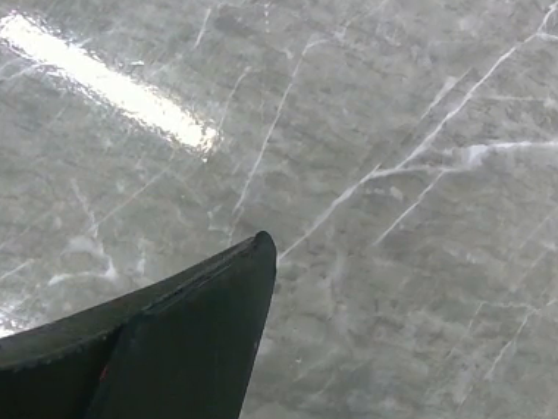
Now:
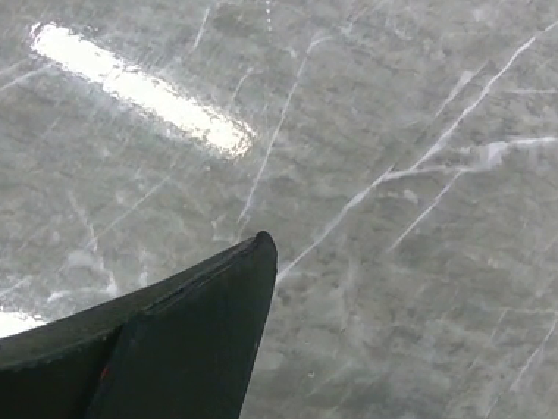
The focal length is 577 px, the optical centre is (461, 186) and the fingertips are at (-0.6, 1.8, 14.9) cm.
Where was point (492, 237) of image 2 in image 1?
[471, 234]
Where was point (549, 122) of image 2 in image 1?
[526, 128]
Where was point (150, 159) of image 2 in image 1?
[150, 150]
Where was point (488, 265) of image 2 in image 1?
[466, 260]
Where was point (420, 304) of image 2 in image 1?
[403, 295]
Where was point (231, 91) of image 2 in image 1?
[229, 89]
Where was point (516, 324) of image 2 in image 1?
[491, 316]
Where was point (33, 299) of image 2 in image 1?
[34, 281]
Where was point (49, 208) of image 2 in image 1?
[52, 194]
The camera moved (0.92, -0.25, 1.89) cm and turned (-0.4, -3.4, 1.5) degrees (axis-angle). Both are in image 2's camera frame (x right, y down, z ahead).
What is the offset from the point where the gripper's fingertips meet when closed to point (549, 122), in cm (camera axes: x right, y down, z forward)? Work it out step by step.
In image 1: (526, 128)
Lens distortion: small
With the camera's turn undone = (526, 128) rotated by (0.4, 3.4, -1.5) degrees = (559, 121)
Shift in x = 559 - 549 = 10 px
Pixels from centre = 559 - 461 = 98 px
Depth = (focal length * move right - pixels from centre * move ahead) / shift = (577 * 0.92 - 98 * 1.89) / 10 = (530.84 - 185.22) / 10 = 345.62 / 10 = 34.6 cm
Right of the camera = (x - centre x) * depth / focal length = (549 - 461) * 34.6 / 577 = 5.3 cm
Down from the camera = (y - centre y) * depth / focal length = (122 - 186) * 34.6 / 577 = -3.8 cm
From the fingertips = (right, down, depth) - fingertips = (5.3, -3.8, 34.6) - (-0.6, 1.8, 14.9) = (5.9, -5.6, 19.7) cm
Between the fingers? no
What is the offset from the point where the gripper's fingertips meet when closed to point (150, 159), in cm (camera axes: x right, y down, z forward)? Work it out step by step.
In image 1: (150, 150)
Lens distortion: small
With the camera's turn undone = (150, 150) rotated by (0.4, 3.4, -1.5) degrees = (192, 155)
Shift in x = 192 - 150 = 42 px
Pixels from centre = 192 - 461 = -269 px
Depth = (focal length * move right - pixels from centre * move ahead) / shift = (577 * 0.92 - (-269) * 1.89) / 42 = (530.84 - (-508.41)) / 42 = 1039.25 / 42 = 24.7 cm
Right of the camera = (x - centre x) * depth / focal length = (150 - 461) * 24.7 / 577 = -13.3 cm
Down from the camera = (y - centre y) * depth / focal length = (159 - 186) * 24.7 / 577 = -1.2 cm
From the fingertips = (right, down, depth) - fingertips = (-13.3, -1.2, 24.7) - (-0.6, 1.8, 14.9) = (-12.7, -3.0, 9.8) cm
Between the fingers? no
